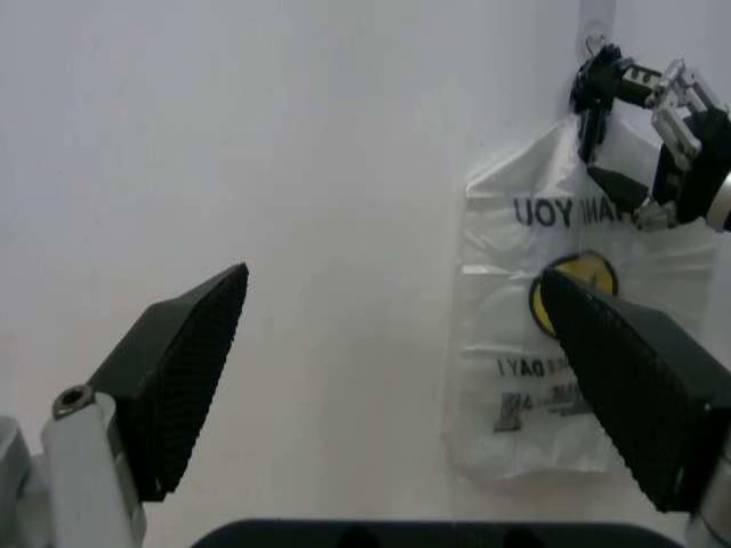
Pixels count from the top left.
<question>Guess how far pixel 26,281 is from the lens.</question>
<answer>~48 centimetres</answer>
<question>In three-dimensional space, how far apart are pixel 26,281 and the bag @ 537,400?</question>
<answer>~68 centimetres</answer>
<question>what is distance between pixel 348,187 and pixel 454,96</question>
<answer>~15 centimetres</answer>
